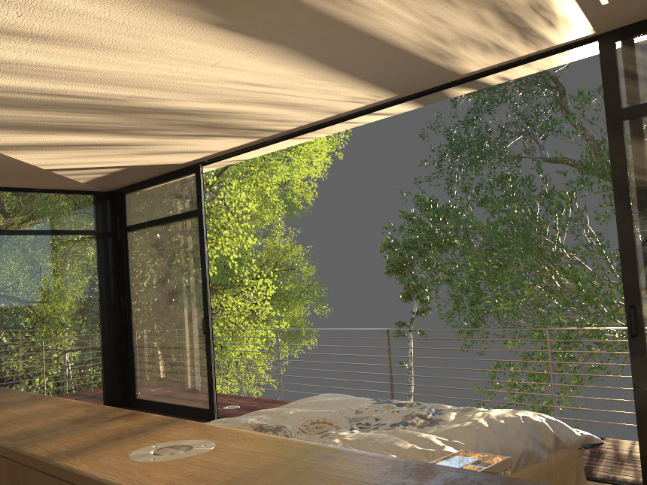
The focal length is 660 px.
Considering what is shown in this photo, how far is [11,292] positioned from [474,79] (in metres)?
5.32

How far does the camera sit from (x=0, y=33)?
1.98 meters

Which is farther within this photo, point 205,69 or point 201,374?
point 201,374

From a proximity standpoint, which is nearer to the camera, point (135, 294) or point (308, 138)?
point (308, 138)

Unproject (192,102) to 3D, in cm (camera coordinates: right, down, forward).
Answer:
(-68, -73, 350)

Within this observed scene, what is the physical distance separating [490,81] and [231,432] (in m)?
3.99

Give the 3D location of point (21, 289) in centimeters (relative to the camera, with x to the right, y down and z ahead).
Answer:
(-317, 49, 715)

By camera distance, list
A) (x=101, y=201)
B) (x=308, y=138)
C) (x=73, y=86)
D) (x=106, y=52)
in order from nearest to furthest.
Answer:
(x=106, y=52) < (x=73, y=86) < (x=308, y=138) < (x=101, y=201)

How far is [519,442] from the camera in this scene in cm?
259

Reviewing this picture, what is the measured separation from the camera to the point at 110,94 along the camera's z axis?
2994 millimetres

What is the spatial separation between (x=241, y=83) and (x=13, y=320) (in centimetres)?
501

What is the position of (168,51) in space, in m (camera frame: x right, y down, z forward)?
(-0.57, -0.70, 2.47)

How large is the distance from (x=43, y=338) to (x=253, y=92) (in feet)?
16.1

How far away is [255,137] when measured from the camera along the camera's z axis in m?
5.40

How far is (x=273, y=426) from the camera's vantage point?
119 inches

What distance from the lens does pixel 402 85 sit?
4103 mm

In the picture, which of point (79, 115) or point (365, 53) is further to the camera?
point (79, 115)

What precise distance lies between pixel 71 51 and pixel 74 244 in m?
5.68

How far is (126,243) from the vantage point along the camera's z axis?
7.67 m

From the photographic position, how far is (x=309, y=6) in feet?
7.27

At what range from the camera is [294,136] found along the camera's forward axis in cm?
560

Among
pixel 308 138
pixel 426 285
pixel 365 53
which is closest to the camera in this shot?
pixel 365 53

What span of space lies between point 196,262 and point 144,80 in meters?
3.90
